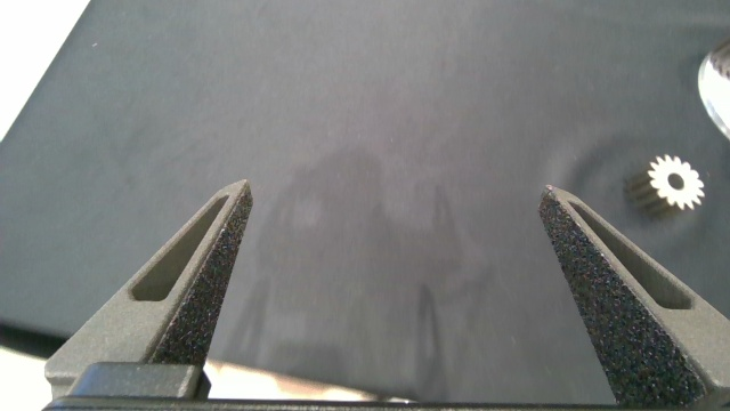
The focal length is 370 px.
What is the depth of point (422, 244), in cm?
25.4
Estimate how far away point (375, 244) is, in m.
0.25
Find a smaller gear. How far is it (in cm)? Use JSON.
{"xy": [665, 192], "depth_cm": 26.6}
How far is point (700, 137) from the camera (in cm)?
32.0
